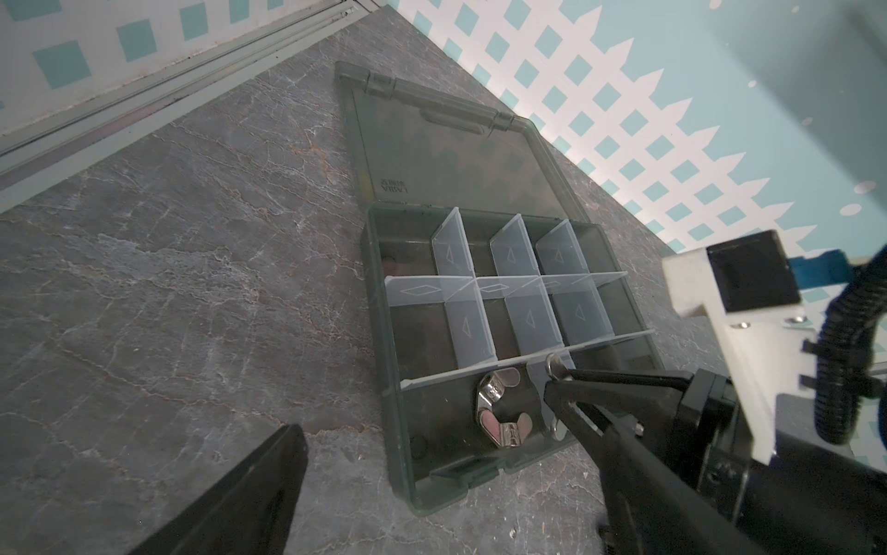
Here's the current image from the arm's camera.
The lateral move that lines the hand up with the organizer box at x=402, y=446 is 2.6 centimeters to the left.
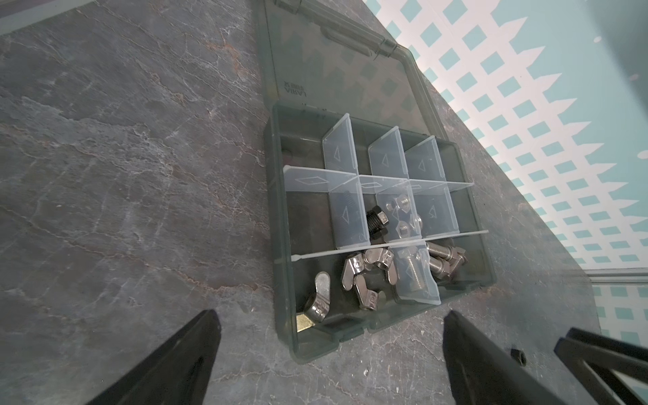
The lateral move that lines the hand up with the black bolt at x=376, y=220 is 5.7 centimeters to the right.
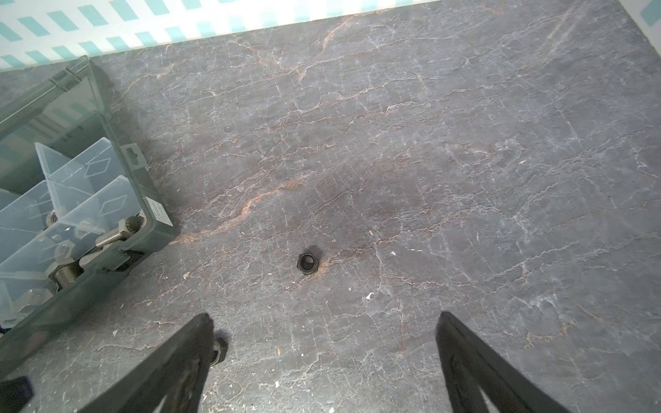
The lateral move that lines the hand up with the nut at x=308, y=263 is 1.5 centimeters to the left.
